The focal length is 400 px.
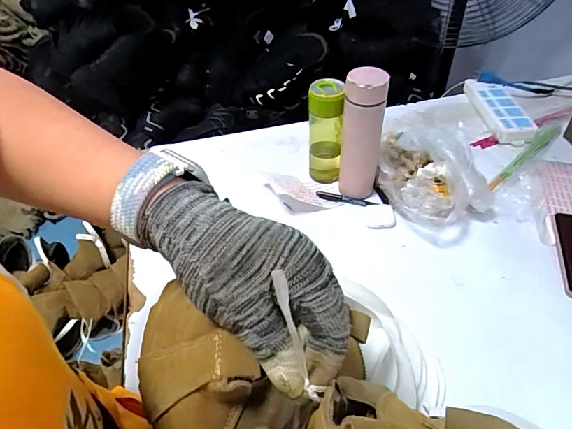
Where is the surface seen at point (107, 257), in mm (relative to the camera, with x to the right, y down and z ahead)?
(-679, 163, 1519)

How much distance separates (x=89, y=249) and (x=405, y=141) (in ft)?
4.052

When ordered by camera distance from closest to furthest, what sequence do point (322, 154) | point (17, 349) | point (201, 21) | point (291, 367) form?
1. point (17, 349)
2. point (291, 367)
3. point (322, 154)
4. point (201, 21)

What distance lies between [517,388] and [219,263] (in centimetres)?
55.6

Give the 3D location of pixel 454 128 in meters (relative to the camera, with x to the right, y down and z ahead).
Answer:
(0.311, -0.158, 0.737)

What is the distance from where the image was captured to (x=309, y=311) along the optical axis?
222mm

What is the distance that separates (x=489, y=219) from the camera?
27.96 inches

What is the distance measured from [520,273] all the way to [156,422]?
1.900 ft

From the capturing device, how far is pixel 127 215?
0.793ft

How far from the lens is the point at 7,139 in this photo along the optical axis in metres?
0.268

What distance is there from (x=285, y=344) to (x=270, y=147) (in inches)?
27.95

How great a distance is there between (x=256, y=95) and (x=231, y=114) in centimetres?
17.3

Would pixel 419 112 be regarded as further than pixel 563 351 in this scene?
Yes

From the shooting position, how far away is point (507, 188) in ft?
2.450

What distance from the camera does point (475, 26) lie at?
4.052 ft

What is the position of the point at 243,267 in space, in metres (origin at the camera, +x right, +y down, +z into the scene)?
(-0.023, 0.029, 0.216)

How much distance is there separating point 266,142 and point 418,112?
38.1cm

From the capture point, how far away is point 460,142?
718mm

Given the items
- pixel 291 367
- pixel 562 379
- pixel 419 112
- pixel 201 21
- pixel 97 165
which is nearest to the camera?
pixel 291 367

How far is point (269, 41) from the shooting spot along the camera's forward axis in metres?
1.706

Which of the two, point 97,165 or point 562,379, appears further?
point 562,379

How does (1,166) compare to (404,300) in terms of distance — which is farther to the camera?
(404,300)

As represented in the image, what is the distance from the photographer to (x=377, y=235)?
697mm
